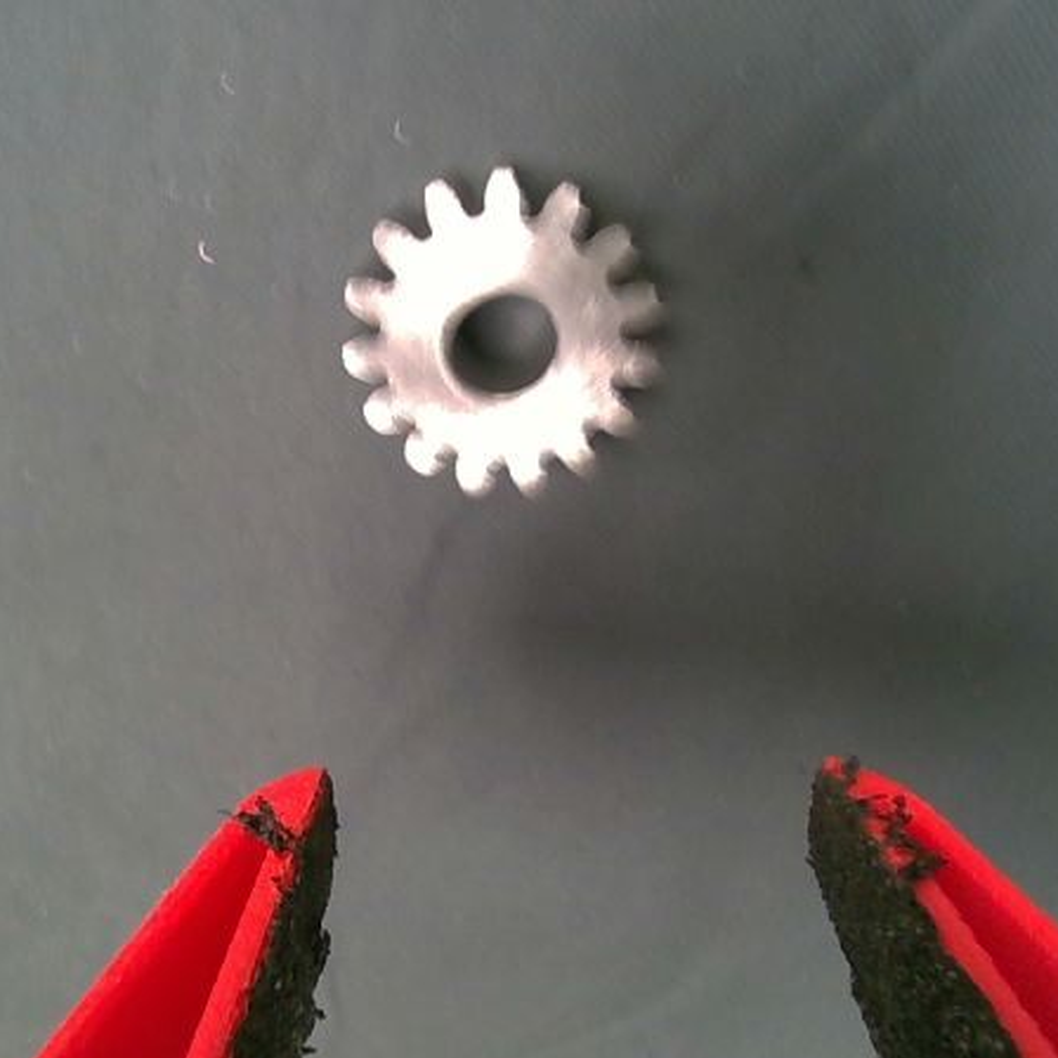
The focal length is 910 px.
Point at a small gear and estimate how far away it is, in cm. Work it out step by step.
Position in the image: (499, 253)
Edges: (495, 476), (507, 169)
Size in pixels = sqrt((507 - 495)^2 + (476 - 169)^2) = 307 px
True size ≈ 4.1 cm
Depth = focal length * true size / size in pixels = 910 * 4.1 / 307 = 12.2 cm
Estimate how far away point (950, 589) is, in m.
0.164
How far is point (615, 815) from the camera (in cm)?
19.2
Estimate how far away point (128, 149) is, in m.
0.133
